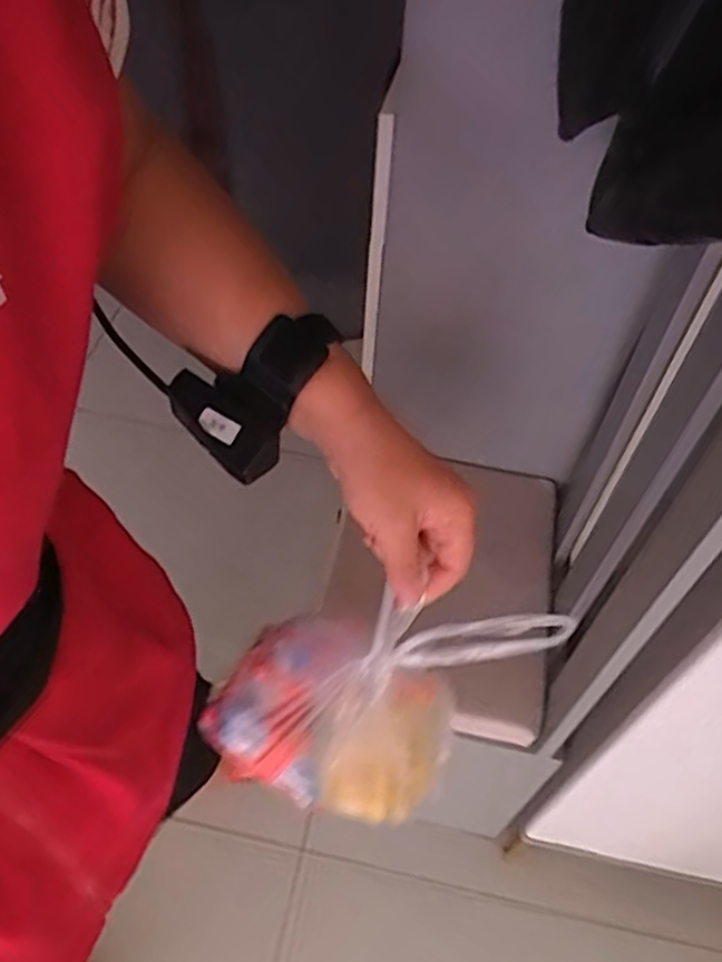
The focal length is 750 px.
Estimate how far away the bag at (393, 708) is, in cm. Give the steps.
Opposite edges: (199, 727), (575, 624)
Actual size ≈ 31.0 cm
Size in pixels = √((575 − 199)² + (727 − 624)²) = 390 px
Distance = focal length × actual size / size in pixels = 750 × 31.0 / 390 = 59.6 cm
